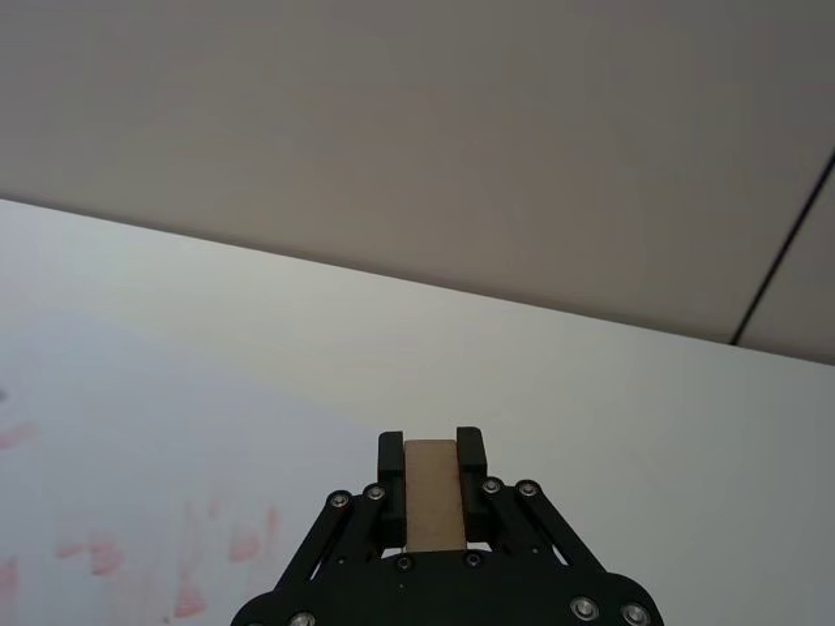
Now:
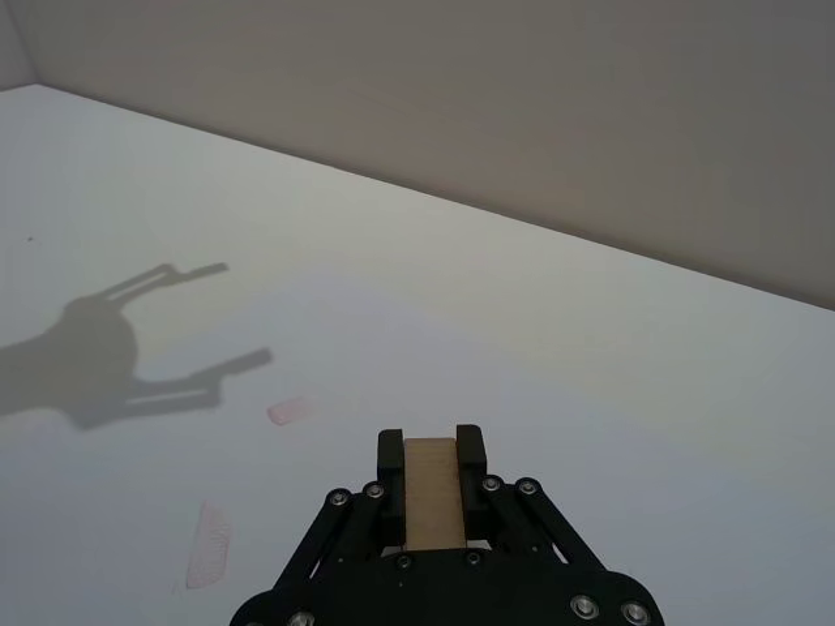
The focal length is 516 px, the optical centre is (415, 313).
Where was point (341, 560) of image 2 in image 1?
on the gripper
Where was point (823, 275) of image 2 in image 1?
[470, 273]
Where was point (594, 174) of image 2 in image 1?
[304, 211]
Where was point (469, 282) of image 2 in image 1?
[202, 310]
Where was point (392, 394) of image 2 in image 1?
[117, 410]
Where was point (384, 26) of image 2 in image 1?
[111, 100]
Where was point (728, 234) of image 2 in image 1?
[405, 249]
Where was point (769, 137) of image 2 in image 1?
[405, 179]
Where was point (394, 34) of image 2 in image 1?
[122, 106]
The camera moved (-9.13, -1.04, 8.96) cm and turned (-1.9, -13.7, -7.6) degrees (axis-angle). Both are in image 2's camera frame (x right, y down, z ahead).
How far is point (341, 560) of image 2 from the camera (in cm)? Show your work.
Same point in image 1: it moves with the camera, so can't triangulate
Depth by eye ≈ 11.9 cm
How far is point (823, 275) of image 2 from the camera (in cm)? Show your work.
Same point in image 1: (470, 273)
Lens distortion: small
Corrected for the turn = (470, 273) rotated by (1.9, 13.7, 7.6) degrees = (607, 270)
Parallax in x = 607 − 823 = -216 px
Pixels from centre = 607 − 415 = 192 px
Depth = (focal length × move right − pixels from centre × move ahead) / parallax = (516 × (-9.13) − 192 × 8.96) / (-216) = (-4711.08 − 1720.32) / (-216) = -6431.4 / (-216) = 29.8 cm
